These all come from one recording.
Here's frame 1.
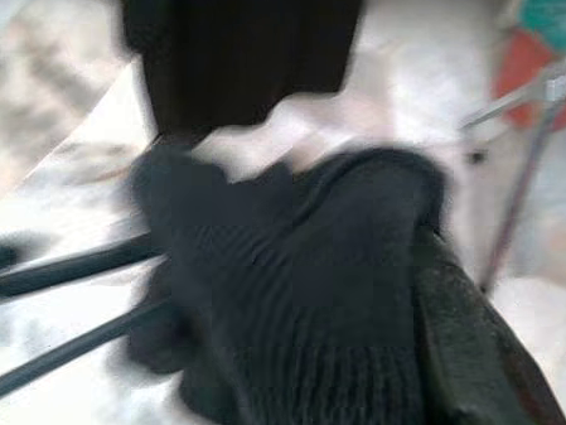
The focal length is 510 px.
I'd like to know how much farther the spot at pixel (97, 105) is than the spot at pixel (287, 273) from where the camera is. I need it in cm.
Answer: Approximately 98.1 cm.
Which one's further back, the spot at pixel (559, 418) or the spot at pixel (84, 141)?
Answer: The spot at pixel (84, 141).
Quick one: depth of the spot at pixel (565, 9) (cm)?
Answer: Approximately 98.1 cm.
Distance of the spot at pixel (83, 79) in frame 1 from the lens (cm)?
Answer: Approximately 107.6 cm.
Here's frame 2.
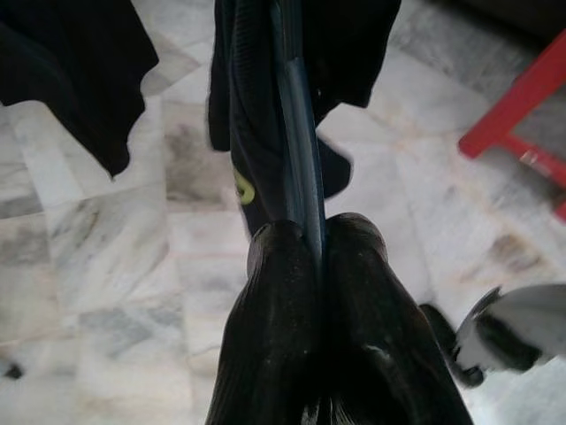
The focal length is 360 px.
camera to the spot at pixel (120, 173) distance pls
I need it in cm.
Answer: Approximately 97.3 cm.
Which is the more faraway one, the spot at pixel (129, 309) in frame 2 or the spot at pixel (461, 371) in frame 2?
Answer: The spot at pixel (129, 309) in frame 2.
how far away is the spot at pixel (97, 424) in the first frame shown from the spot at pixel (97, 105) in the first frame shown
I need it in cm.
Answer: Approximately 61.6 cm.
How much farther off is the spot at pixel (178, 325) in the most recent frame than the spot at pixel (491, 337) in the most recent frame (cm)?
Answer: Approximately 37.5 cm.
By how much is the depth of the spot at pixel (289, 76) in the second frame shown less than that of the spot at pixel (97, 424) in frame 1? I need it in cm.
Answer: 65.1 cm.
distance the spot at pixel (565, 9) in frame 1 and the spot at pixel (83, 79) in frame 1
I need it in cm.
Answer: Approximately 96.6 cm.
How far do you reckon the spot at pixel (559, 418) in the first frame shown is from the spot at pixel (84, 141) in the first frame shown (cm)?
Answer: Approximately 103.6 cm.
